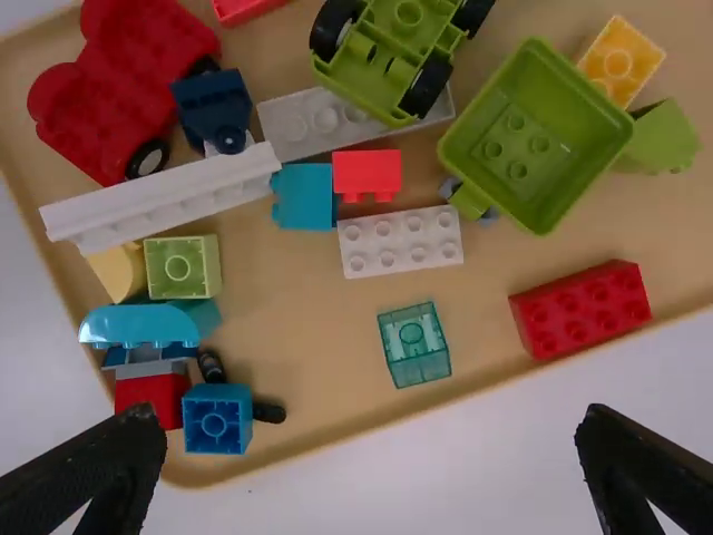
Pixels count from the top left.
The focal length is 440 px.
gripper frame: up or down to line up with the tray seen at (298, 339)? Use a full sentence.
For pointing at the tray seen at (298, 339), the required vertical shift in gripper coordinates is down.

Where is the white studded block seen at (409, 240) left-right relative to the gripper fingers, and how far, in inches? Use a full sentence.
Lining my fingers up with the white studded block seen at (409, 240) takes a sideways move of 0.9 inches to the right.

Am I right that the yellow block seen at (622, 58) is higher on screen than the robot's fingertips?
Yes.

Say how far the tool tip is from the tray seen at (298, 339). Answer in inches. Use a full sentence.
From the fingertips, the distance to the tray seen at (298, 339) comes to 6.2 inches.

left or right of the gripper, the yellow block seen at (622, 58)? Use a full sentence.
From the hand's current position, the yellow block seen at (622, 58) is to the right.

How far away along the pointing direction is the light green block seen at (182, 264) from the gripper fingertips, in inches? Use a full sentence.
The approach-axis offset between the TCP and the light green block seen at (182, 264) is 5.1 inches.

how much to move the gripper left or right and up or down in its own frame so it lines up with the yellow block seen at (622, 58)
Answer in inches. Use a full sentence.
To center the yellow block seen at (622, 58) on the tool axis, the gripper moves 4.7 inches to the right and 2.9 inches up.

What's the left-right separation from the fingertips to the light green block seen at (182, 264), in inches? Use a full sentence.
Measured left/right from the fingertips, the light green block seen at (182, 264) sits 3.7 inches to the left.

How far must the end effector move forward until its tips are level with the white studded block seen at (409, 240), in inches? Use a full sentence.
Along the tool axis, the white studded block seen at (409, 240) sits beyond the tool tip by 5.6 inches.

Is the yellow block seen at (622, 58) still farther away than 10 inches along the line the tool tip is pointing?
No

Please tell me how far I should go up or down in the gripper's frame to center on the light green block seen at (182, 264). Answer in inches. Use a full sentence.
The TCP, moving up or down in the tool frame to center on the light green block seen at (182, 264), needs to go 0.9 inches down.

